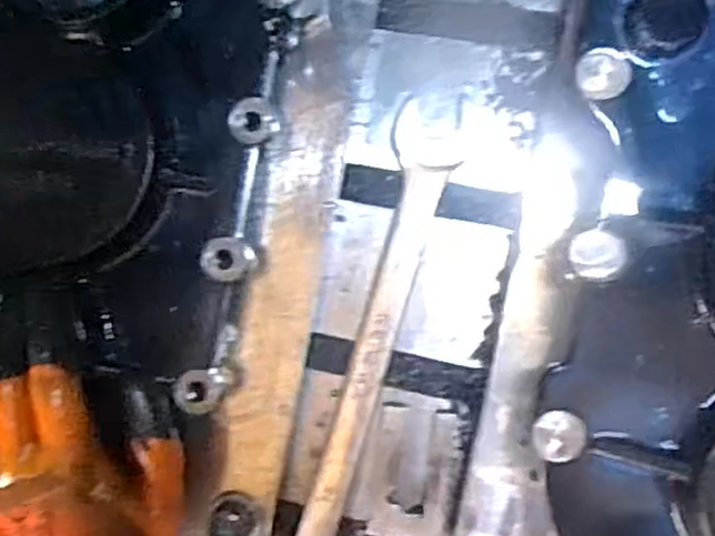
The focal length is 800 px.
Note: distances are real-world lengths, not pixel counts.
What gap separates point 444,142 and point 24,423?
267 mm

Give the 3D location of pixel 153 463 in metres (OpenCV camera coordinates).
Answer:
(-0.101, 0.096, 0.385)

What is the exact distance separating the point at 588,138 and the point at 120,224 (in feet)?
0.784

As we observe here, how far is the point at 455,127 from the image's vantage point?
1.503 feet

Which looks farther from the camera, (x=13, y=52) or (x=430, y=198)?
(x=430, y=198)

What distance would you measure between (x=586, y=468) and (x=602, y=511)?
2.0 cm

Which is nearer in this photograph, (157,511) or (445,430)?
(157,511)

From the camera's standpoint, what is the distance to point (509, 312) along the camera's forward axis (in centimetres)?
44.4

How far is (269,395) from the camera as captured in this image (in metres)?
0.444

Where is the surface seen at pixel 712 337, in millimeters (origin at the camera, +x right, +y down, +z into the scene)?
(152, 31, 378)

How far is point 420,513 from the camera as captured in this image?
0.454 m

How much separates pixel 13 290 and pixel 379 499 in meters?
0.229

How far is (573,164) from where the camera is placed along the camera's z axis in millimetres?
432

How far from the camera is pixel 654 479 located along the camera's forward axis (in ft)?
1.250

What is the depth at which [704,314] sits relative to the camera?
37.5 centimetres

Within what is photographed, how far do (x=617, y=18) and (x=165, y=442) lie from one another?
0.305 m

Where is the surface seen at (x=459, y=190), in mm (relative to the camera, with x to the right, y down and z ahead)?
(54, -43, 460)

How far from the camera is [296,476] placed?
459 mm

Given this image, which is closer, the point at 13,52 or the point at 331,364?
the point at 13,52

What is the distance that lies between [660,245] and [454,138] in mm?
127

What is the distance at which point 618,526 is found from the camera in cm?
38.4
